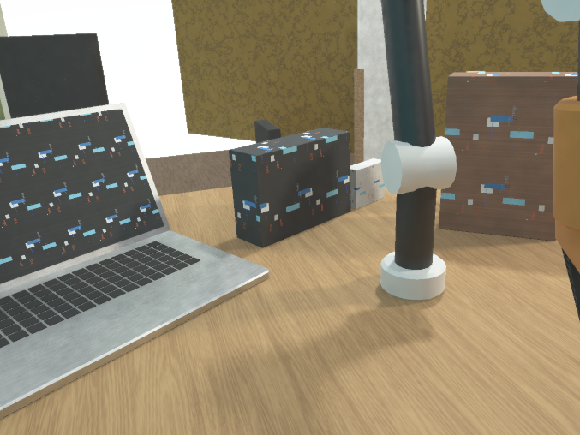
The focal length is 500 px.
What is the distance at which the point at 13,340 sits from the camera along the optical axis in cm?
53.6

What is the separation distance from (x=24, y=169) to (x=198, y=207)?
324mm

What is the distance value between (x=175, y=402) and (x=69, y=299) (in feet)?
0.782

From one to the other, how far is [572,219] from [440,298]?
325mm

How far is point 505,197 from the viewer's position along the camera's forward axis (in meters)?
0.732

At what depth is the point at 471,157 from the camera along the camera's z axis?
733 mm

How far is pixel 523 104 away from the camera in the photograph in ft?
2.233

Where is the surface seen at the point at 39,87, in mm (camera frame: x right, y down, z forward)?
(-1192, -619, 2431)

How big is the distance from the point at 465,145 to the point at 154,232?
19.38 inches

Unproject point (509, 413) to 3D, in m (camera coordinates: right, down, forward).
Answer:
(0.184, 0.164, 0.415)

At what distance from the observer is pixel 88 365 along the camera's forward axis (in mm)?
494

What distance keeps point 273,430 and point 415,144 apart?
0.325 meters

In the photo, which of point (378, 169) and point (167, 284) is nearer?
point (167, 284)

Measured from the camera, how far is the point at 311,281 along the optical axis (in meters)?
0.651

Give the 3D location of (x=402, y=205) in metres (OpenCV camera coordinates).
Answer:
(0.129, -0.013, 0.572)

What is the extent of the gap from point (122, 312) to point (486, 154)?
0.538 metres

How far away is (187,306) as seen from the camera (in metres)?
0.585

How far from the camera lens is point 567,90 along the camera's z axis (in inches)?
25.72

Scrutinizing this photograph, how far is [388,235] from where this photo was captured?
2.557ft
